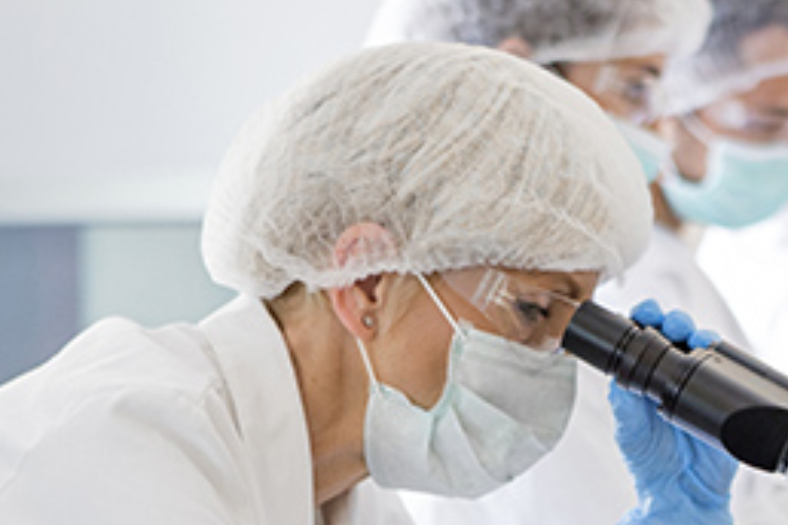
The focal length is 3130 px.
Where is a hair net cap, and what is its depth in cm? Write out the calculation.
Pixel: (426, 175)
Endpoints: (215, 187), (636, 160)
Apparent size = √((636 − 215)² + (187 − 160)²) = 422 px
Physical size ≈ 23.6 cm
Depth = focal length × physical size ÷ apparent size = 3130 × 23.6 ÷ 422 = 175.0 cm
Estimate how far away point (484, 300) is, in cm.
178.5
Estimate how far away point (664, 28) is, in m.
2.343
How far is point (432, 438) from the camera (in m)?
1.788
